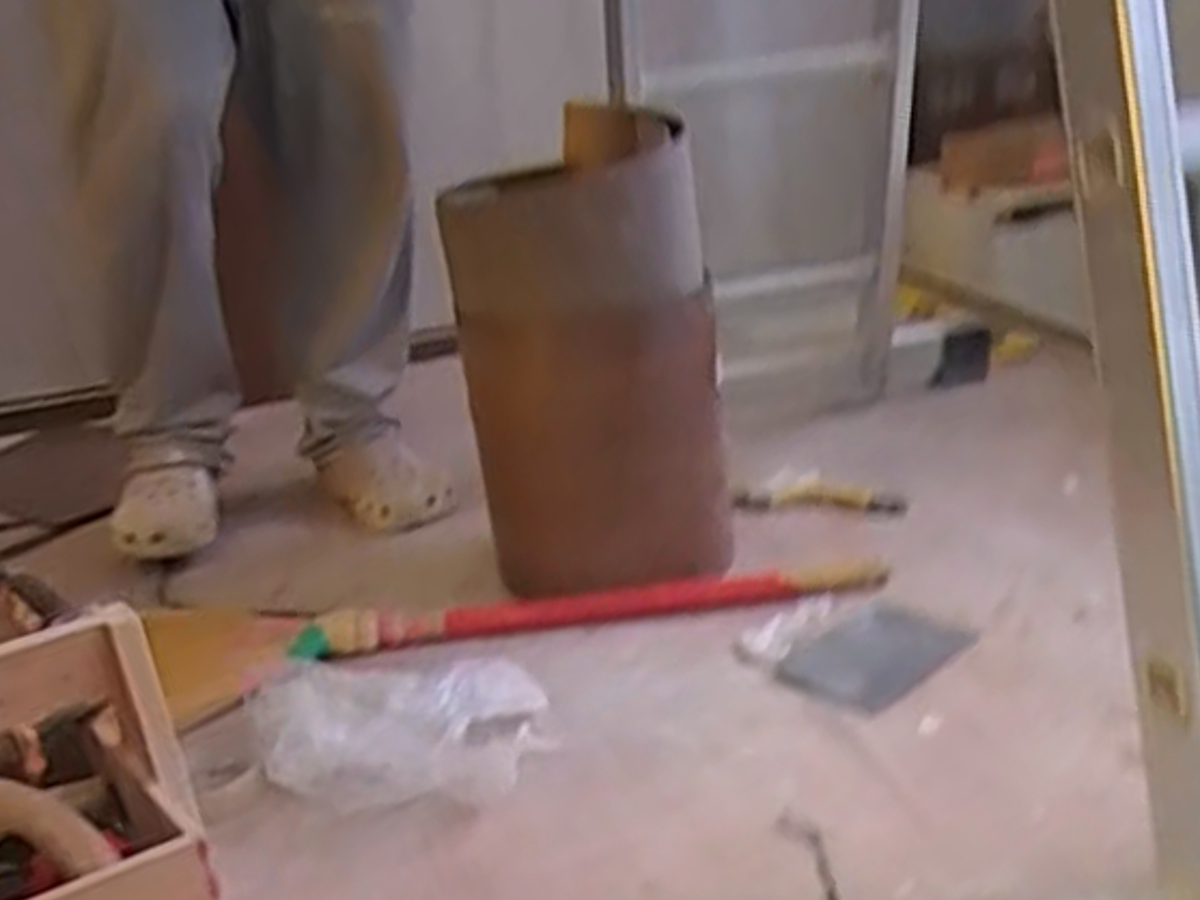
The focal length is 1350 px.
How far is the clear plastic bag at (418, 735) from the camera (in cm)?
110.7
